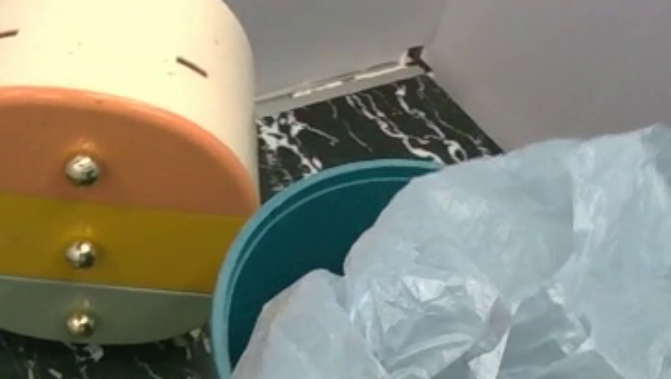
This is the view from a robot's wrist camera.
The range from the camera to the spot at 211,374 is 64.6 cm.
In the comparison between the spot at 193,37 and the spot at 596,37, the closer to the camera is the spot at 193,37.
The actual distance between the spot at 54,228 and the spot at 211,374 is close to 19.0 cm.
From the look of it, the spot at 54,228 is 52.8 cm from the camera.
The spot at 596,37 lies at a distance from the spot at 324,365 of about 82.4 cm.
